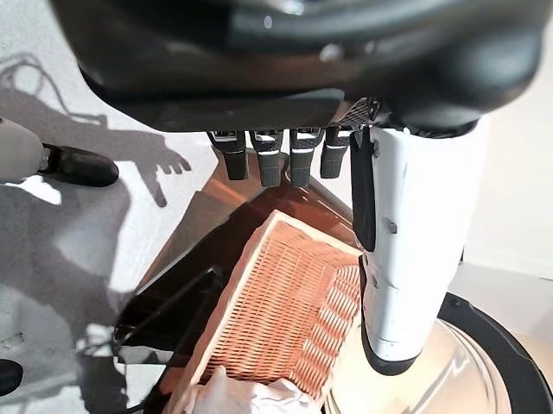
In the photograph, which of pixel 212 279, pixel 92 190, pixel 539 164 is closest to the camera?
pixel 212 279

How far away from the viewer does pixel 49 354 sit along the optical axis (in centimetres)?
50.4

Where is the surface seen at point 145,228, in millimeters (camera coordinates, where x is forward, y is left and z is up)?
(585, 290, -53)

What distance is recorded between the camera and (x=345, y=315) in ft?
1.438

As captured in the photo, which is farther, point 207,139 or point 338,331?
point 207,139

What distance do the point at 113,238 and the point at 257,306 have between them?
0.349 metres

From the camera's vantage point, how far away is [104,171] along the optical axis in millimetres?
507

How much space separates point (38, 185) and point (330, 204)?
49.5cm

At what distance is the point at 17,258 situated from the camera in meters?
0.470

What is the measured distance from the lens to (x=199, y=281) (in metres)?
0.389

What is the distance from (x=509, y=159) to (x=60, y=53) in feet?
5.381

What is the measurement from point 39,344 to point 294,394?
1.506 feet

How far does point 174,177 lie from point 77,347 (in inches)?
14.66

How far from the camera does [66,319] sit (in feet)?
1.693

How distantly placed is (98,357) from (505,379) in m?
0.706

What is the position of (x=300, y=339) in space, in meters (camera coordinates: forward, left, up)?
(0.449, -0.025, -0.220)

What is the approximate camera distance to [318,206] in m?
0.417

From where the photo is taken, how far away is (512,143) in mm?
1268

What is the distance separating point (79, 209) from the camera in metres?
0.517

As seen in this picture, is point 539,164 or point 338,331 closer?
point 338,331

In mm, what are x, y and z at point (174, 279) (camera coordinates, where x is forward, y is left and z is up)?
(500, 197, -138)

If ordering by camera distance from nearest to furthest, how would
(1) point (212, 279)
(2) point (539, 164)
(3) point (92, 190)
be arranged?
1. (1) point (212, 279)
2. (3) point (92, 190)
3. (2) point (539, 164)
